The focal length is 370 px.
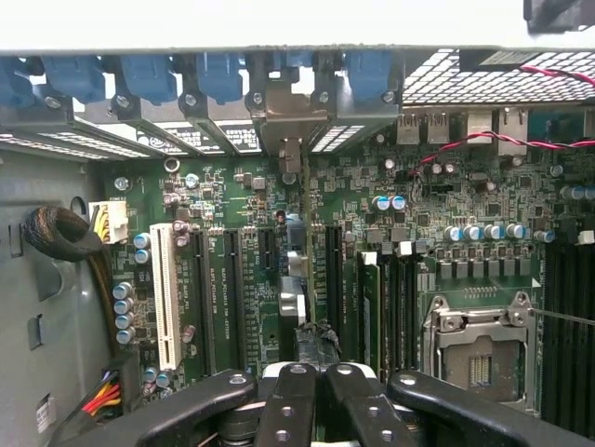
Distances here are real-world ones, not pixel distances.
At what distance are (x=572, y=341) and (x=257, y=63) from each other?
264 millimetres

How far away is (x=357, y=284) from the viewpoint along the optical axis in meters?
0.228

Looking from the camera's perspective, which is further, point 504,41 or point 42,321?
point 42,321

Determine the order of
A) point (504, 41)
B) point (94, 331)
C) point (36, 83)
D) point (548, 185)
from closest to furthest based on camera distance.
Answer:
point (504, 41) → point (36, 83) → point (94, 331) → point (548, 185)

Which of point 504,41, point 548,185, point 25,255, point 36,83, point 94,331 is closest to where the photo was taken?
point 504,41

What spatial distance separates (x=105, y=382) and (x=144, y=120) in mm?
154

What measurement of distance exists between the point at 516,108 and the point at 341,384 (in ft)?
0.580

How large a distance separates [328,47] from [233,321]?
0.607 ft

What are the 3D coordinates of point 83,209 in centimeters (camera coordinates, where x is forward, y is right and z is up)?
(20.8, -12.2, 1.0)

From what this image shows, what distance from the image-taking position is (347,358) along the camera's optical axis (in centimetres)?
23.0

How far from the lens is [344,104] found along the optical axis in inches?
4.48

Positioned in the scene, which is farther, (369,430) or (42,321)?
(42,321)

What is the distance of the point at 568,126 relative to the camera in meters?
0.222

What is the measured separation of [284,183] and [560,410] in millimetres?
235

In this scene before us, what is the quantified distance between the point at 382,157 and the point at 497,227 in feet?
0.271

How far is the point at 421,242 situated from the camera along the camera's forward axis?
21.2 centimetres

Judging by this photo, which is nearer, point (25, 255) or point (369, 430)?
point (369, 430)

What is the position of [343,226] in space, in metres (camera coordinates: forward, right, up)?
(0.225, 0.029, 0.001)

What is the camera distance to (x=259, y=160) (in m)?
0.220

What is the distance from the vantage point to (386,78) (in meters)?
0.102

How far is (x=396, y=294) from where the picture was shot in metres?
0.228

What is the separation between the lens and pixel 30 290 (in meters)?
0.160

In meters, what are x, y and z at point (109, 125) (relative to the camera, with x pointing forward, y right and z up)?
(0.131, -0.068, 0.037)
